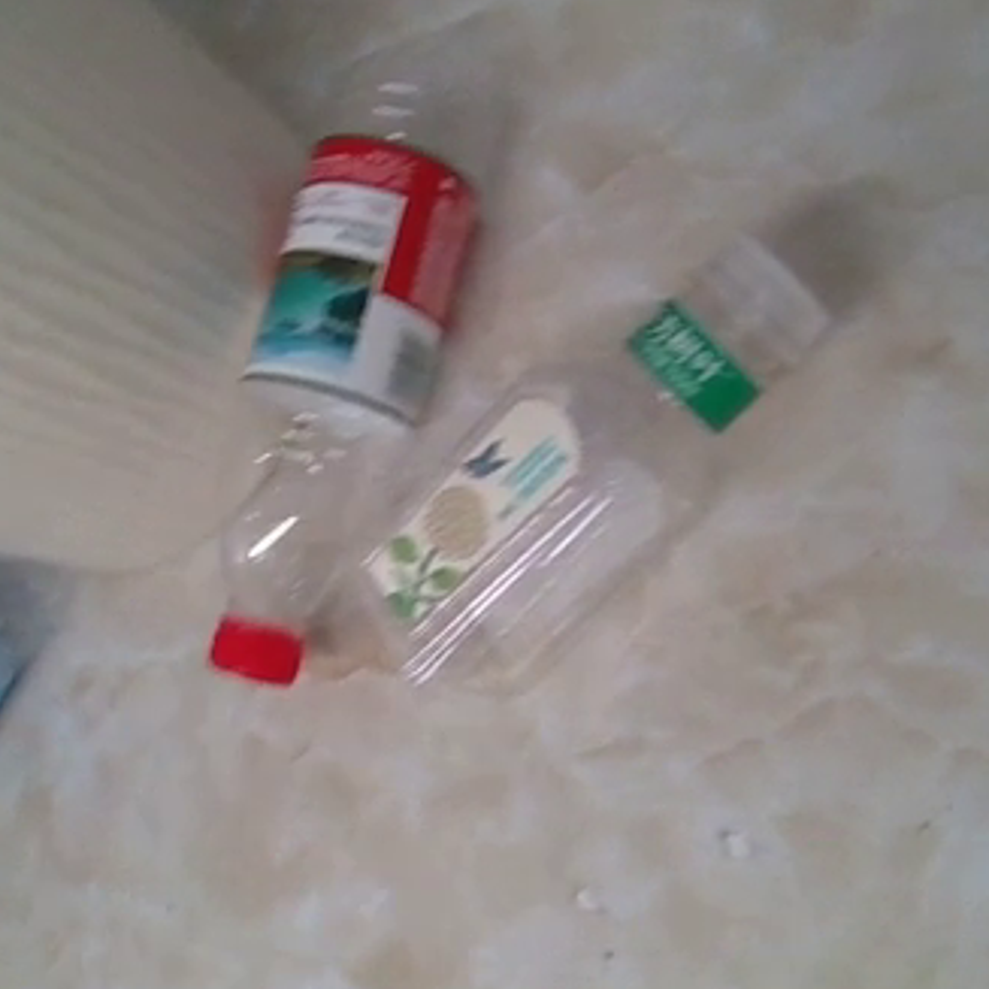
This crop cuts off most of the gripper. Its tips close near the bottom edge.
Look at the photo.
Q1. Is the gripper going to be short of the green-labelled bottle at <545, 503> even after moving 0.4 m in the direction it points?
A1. nope

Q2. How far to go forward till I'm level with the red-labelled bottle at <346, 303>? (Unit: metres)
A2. 0.325

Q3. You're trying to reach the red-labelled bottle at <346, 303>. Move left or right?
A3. left

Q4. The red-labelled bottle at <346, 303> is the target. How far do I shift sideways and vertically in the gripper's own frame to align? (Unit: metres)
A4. left: 0.041 / down: 0.038

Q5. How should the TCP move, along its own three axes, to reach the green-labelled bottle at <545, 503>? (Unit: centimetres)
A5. right: 2.2 / down: 7.2 / forward: 23.7

